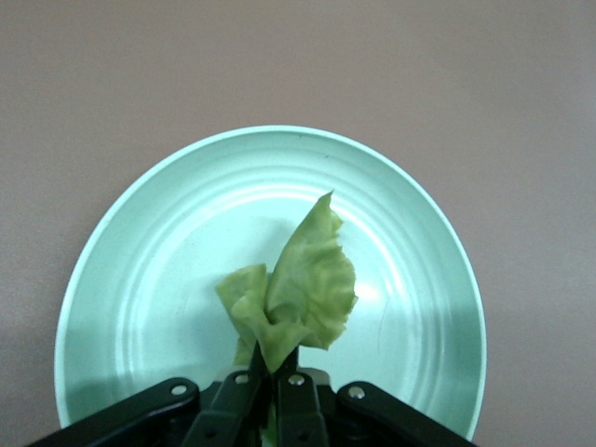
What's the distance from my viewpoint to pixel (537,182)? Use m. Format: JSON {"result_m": 0.262}
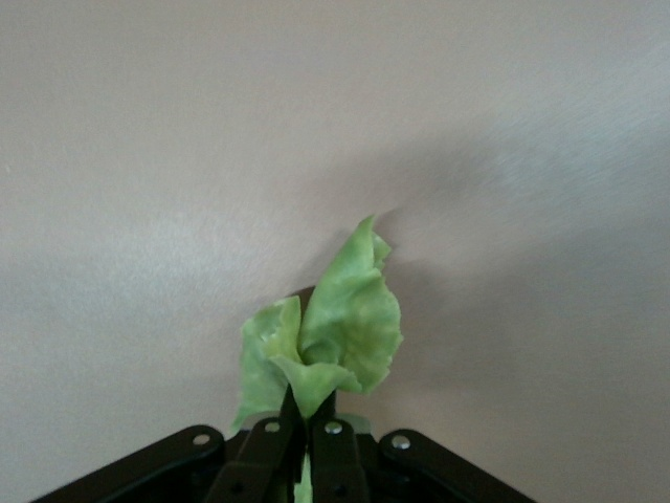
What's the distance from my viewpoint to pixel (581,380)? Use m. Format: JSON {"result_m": 0.176}
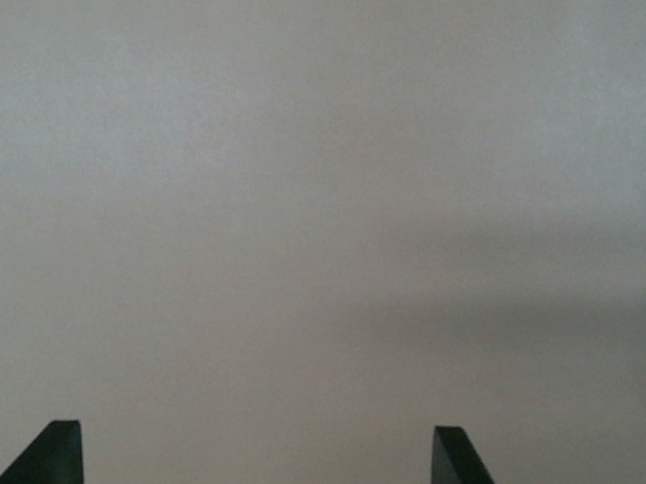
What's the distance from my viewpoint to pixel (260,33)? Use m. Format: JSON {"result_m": 0.587}
